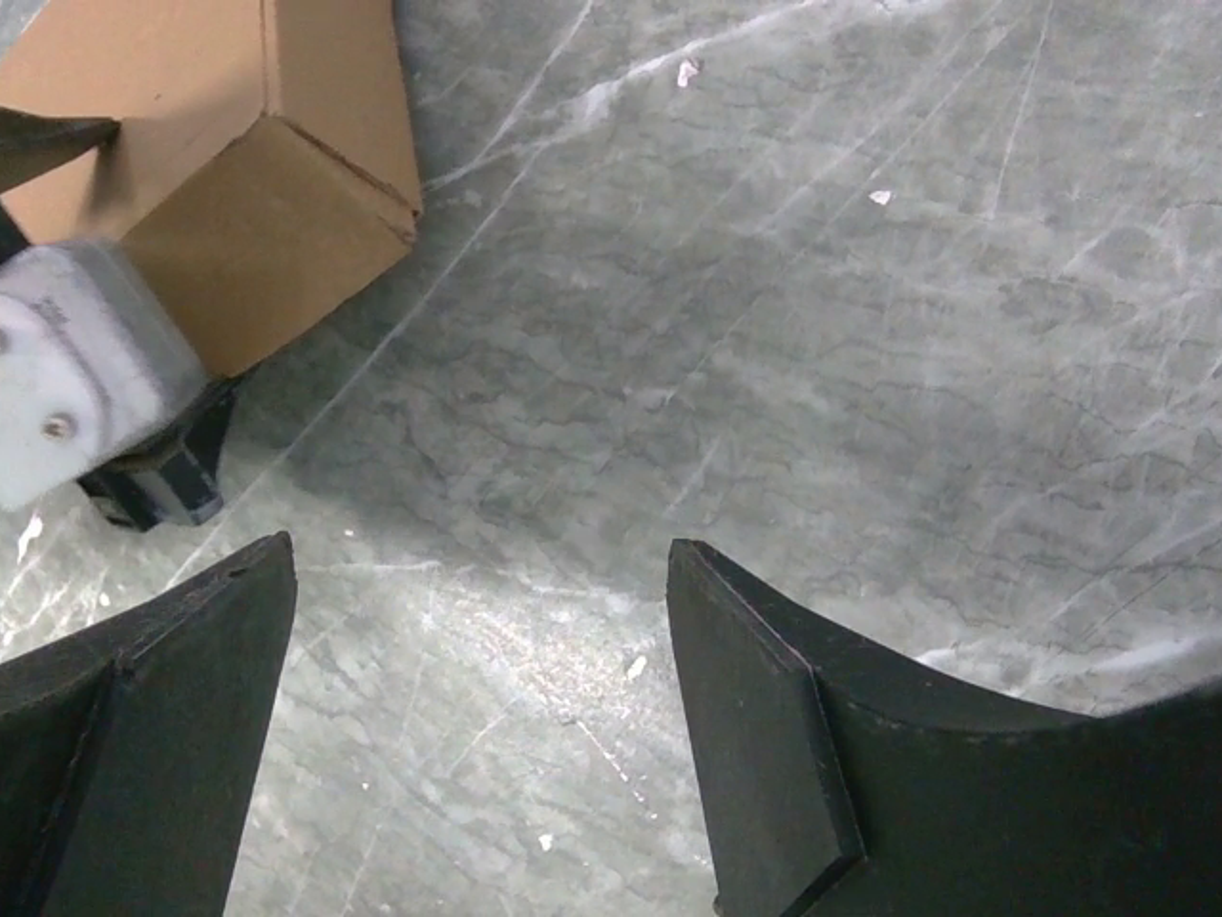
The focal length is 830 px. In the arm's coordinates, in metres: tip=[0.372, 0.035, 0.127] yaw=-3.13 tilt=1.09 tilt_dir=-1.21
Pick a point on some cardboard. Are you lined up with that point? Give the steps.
Cardboard: at (247, 190)
Spot straight below the gripper: (712, 556)
Error right in the picture ≈ -0.111 m
Error up in the picture ≈ 0.110 m
Picture right, in the arm's axes = (cos(yaw), sin(yaw)) = (cos(-3.13), sin(-3.13)) = (-1.000, -0.012)
Picture up, in the arm's axes = (-sin(yaw), cos(yaw)) = (0.012, -1.000)
Move = error right · picture right + error up · picture up = -0.111 · (-1.000, -0.012) + 0.110 · (0.012, -1.000) = (0.112, -0.109) m
Target = tip + move = (0.372, 0.035) + (0.112, -0.109) = (0.484, -0.074) m
Distance to move = √(0.112² + (-0.109)²) = 0.156 m
Lined up (within 0.02 m)? 0.156 ≥ 0.02, so no
